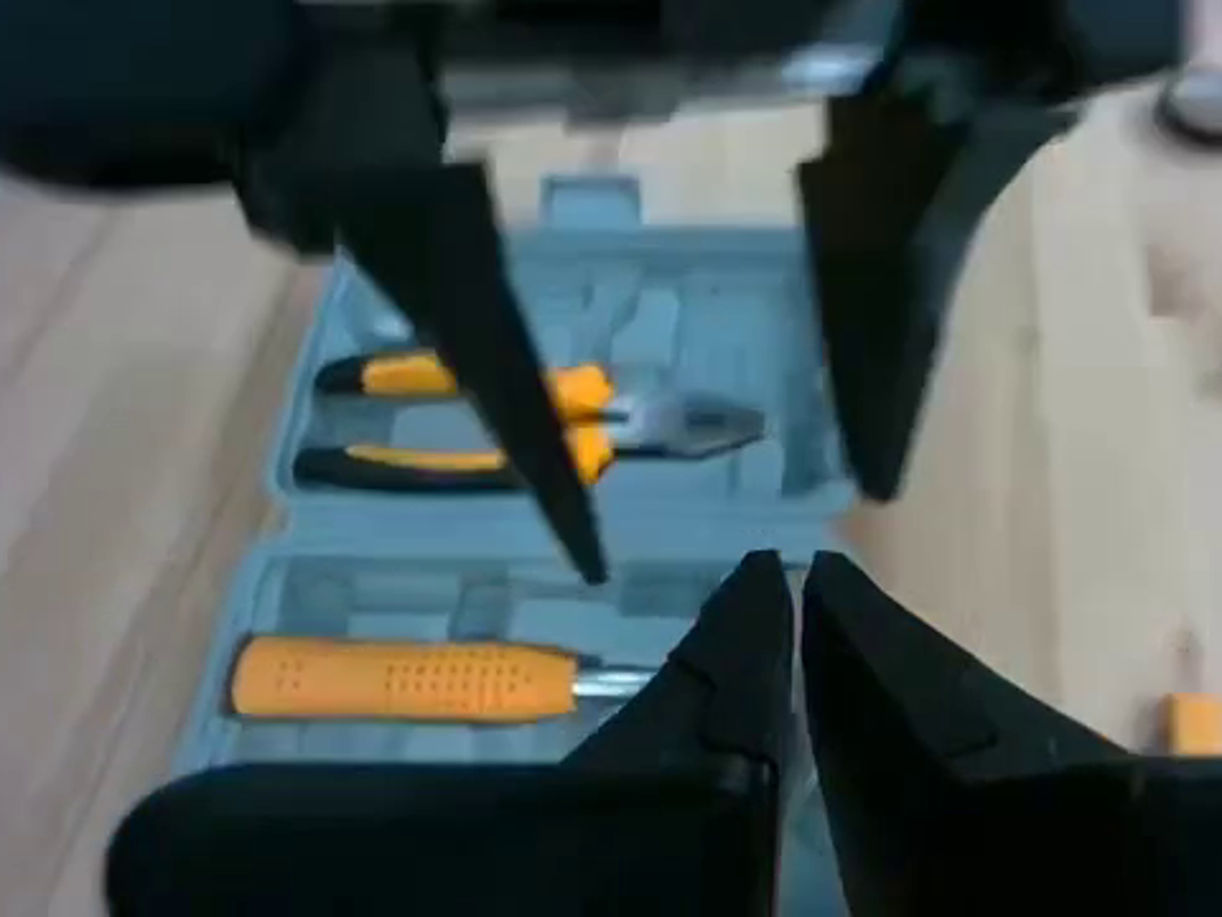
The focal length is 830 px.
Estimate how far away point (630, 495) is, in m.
0.282
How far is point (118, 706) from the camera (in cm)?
26.9
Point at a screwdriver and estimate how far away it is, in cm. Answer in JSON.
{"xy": [301, 676], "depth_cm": 24.9}
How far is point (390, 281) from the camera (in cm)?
11.1
